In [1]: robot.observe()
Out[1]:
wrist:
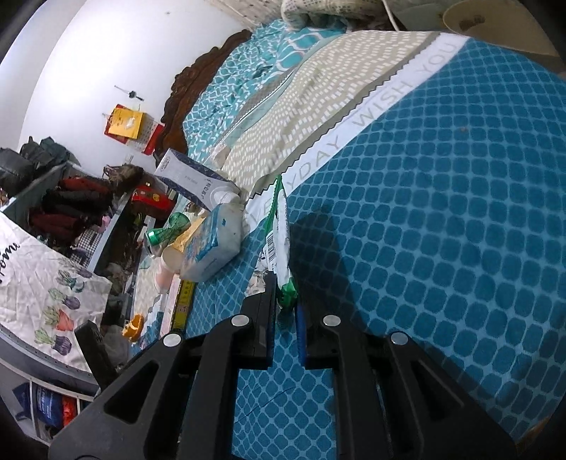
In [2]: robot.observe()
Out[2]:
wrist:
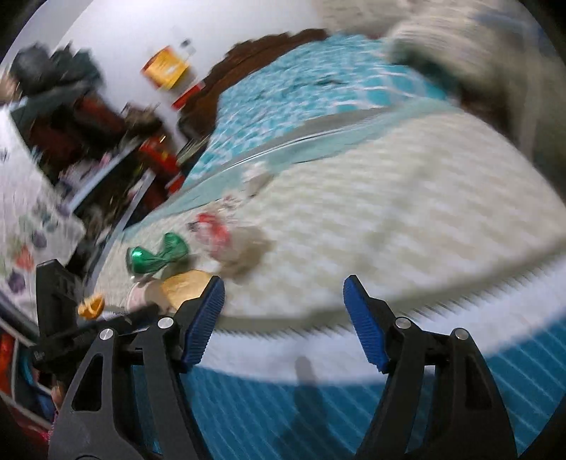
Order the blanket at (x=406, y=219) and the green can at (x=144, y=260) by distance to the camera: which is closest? the blanket
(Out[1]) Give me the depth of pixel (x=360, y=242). 12.4cm
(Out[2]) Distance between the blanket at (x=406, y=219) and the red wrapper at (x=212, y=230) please 20.4cm
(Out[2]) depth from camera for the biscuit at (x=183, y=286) 26.0cm
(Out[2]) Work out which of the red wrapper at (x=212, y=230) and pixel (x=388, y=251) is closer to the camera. pixel (x=388, y=251)
